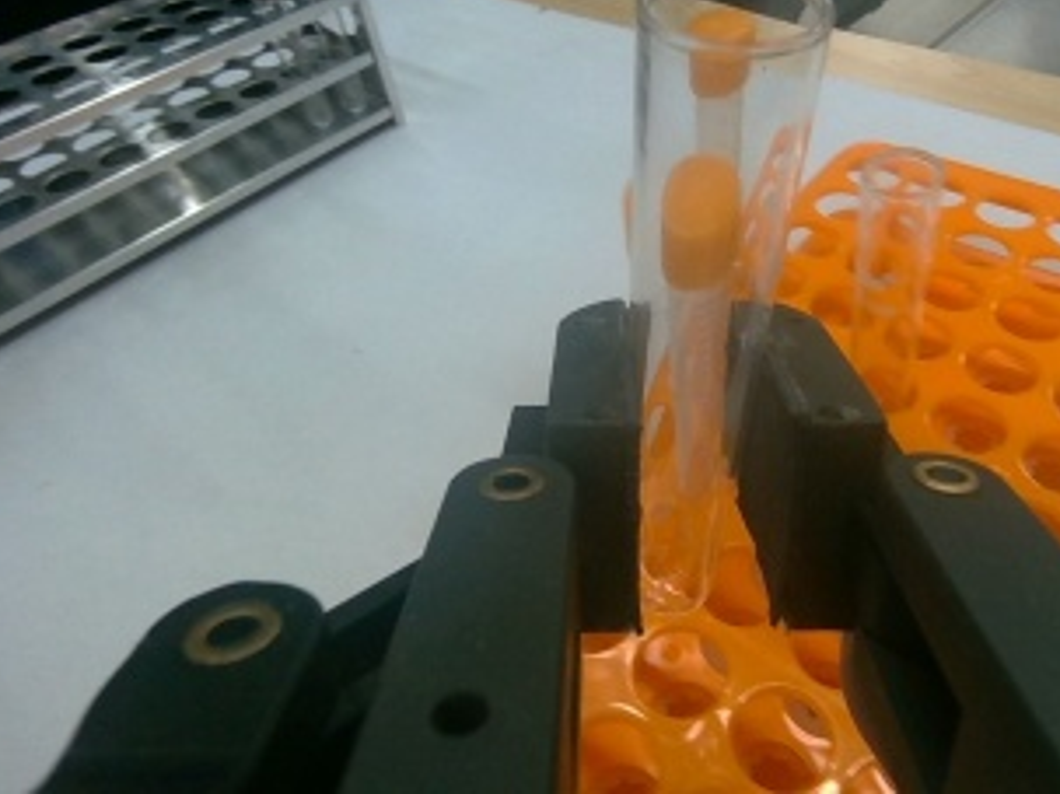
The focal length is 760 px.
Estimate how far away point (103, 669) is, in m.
0.211
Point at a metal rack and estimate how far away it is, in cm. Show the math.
Location: (75, 141)
Edge pixels: (46, 31), (164, 238)
Size in the image = √((164 - 46)² + (238 - 31)²) = 238 px
Real size ≈ 11.1 cm
Depth = focal length · real size / size in the image = 760 · 11.1 / 238 = 35.4 cm
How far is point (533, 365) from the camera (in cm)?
28.1
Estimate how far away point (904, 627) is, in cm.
7.2
